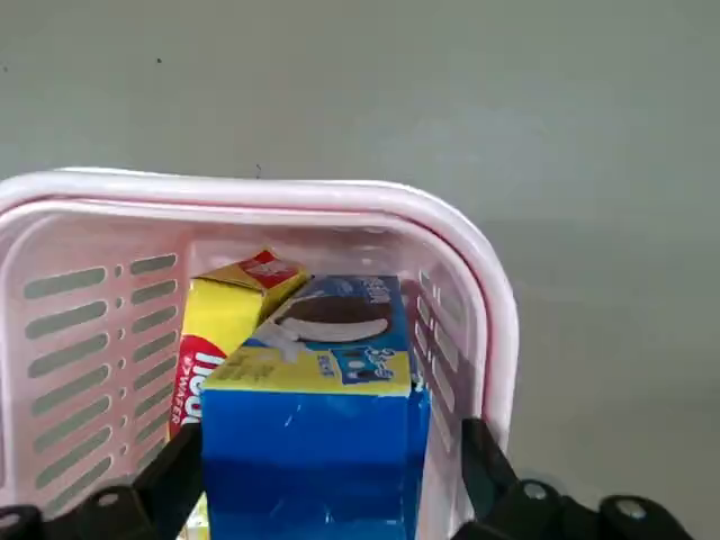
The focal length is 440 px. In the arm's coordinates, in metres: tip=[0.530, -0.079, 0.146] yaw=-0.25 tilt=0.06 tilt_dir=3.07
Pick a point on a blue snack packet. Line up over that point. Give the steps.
Blue snack packet: at (320, 440)
Going straight down, the gripper lands at: (337, 424)
Offset right in the image ≈ -0.001 m
Offset up in the image ≈ 0.012 m, after correcting for the viewing angle (in raw pixels, the point is below the landing spot)
Image right, in the arm's axes = (cos(yaw), sin(yaw)) = (cos(-0.25), sin(-0.25)) = (0.969, -0.247)
Image up, in the arm's axes = (-sin(yaw), cos(yaw)) = (0.247, 0.969)
Move = offset right × image right + offset up × image up = -0.001 × (0.969, -0.247) + 0.012 × (0.247, 0.969) = (0.002, 0.012) m
Target = tip + move = (0.530, -0.079) + (0.002, 0.012) = (0.532, -0.067) m
Distance to move = √(0.002² + 0.012²) = 0.012 m
Lined up to begin with (within 0.02 m)? 0.012 < 0.02, so yes
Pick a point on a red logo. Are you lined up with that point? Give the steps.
Red logo: at (194, 363)
Going straight down, the gripper lands at: (337, 424)
Offset right in the image ≈ -0.075 m
Offset up in the image ≈ 0.004 m
Image right, in the arm's axes = (cos(yaw), sin(yaw)) = (cos(-0.25), sin(-0.25)) = (0.969, -0.247)
Image up, in the arm's axes = (-sin(yaw), cos(yaw)) = (0.247, 0.969)
Move = offset right × image right + offset up × image up = -0.075 × (0.969, -0.247) + 0.004 × (0.247, 0.969) = (-0.072, 0.022) m
Target = tip + move = (0.530, -0.079) + (-0.072, 0.022) = (0.458, -0.057) m
Distance to move = √((-0.072)² + 0.022²) = 0.075 m
Lined up (within 0.02 m)? 0.075 ≥ 0.02, so no
